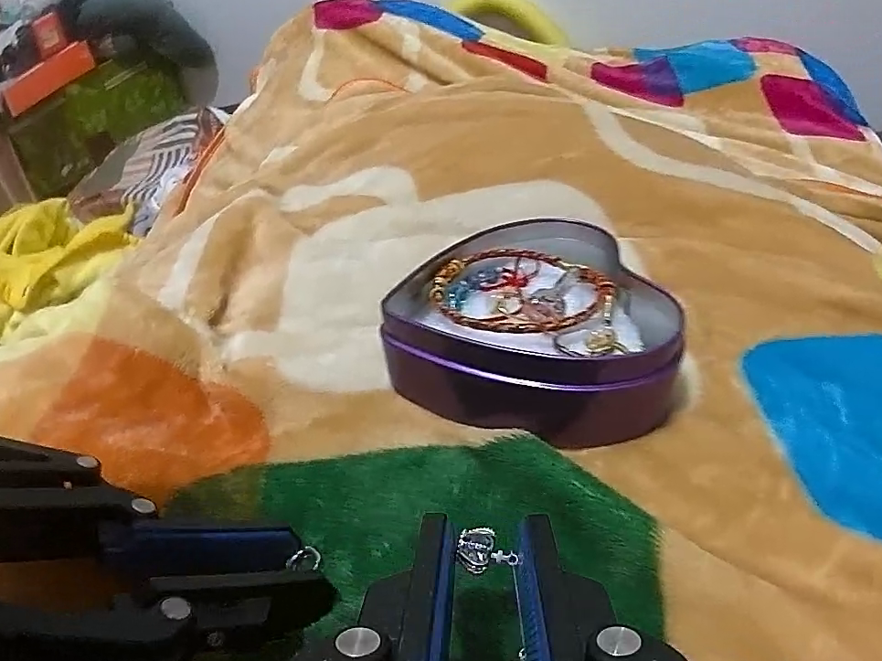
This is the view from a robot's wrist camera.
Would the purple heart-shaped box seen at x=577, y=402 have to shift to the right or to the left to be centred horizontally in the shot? Left
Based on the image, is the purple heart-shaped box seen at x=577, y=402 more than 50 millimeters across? Yes
